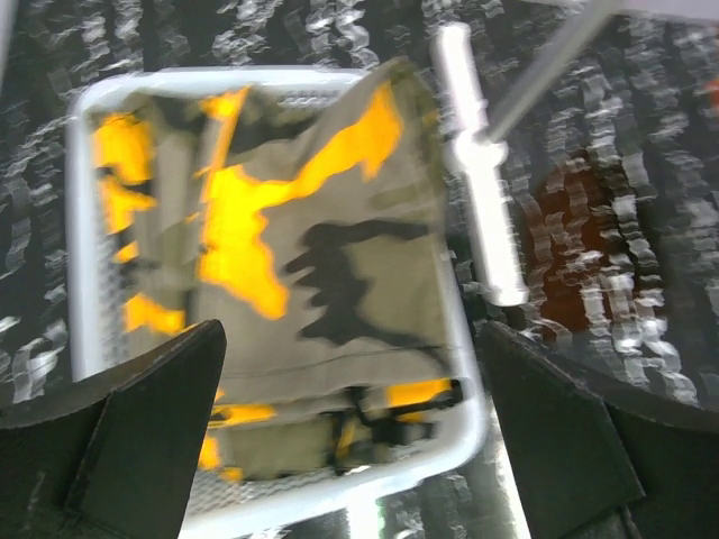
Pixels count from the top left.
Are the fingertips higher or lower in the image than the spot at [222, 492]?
higher
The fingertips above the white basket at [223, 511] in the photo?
yes
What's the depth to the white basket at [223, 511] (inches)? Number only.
10.8
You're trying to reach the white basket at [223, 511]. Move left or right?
left
